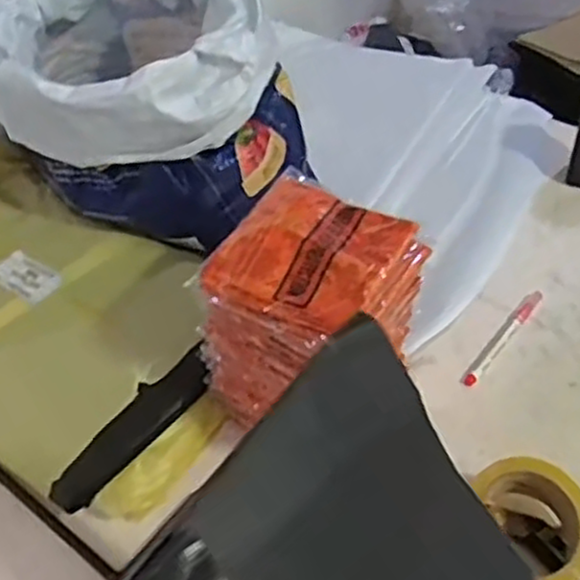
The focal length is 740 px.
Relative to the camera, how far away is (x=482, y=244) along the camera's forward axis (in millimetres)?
844

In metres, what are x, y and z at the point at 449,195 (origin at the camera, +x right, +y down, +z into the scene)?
(0.205, -0.122, 0.933)

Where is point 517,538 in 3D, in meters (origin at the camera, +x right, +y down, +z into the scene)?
(0.185, 0.202, 0.606)

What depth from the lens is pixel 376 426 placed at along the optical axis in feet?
1.02

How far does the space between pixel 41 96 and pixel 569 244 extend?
59.7 centimetres

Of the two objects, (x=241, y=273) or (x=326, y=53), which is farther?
(x=326, y=53)

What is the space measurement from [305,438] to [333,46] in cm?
95.3

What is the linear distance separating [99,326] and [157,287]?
6.5cm

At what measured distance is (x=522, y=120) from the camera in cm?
98.7

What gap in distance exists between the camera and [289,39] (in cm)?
115.5

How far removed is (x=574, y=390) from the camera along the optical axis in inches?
27.83

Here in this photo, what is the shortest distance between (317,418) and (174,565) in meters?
0.08

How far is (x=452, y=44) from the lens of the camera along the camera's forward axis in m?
1.49

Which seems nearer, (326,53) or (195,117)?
(195,117)

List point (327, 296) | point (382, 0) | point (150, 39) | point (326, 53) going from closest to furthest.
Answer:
point (327, 296) < point (150, 39) < point (326, 53) < point (382, 0)

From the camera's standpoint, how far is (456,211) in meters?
0.91

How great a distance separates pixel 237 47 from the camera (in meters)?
0.66

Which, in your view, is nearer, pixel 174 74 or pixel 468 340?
pixel 174 74

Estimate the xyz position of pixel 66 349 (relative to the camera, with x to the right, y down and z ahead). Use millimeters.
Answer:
(-206, 54, 704)

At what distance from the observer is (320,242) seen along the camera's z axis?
0.56 metres

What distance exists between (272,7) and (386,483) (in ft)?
4.54

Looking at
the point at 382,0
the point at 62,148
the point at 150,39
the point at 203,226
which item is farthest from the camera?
the point at 382,0

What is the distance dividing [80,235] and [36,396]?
199mm
